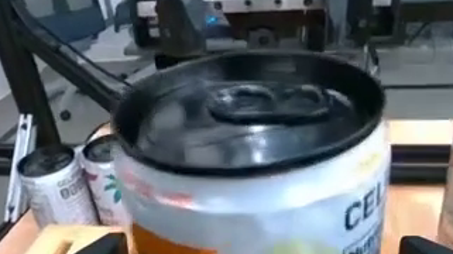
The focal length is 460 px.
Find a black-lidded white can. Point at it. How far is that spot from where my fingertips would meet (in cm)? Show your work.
Where the fingertips would meet: pixel (276, 251), depth ≈ 10.9 cm
Black-lidded white can: pixel (51, 174), depth ≈ 41.8 cm
Ahead = object depth - fingertip depth = 41.8 - 10.9 = 30.9 cm
Right of the fingertips ≈ -17.6 cm
Down from the fingertips ≈ -1.8 cm
Total distance = sqrt(ahead^2 + right^2 + down^2) = sqrt(30.9^2 + (-17.6)^2 + (-1.8)^2) = 35.6 cm
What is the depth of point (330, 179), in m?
0.078
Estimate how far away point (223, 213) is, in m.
0.076
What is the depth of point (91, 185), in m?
0.443
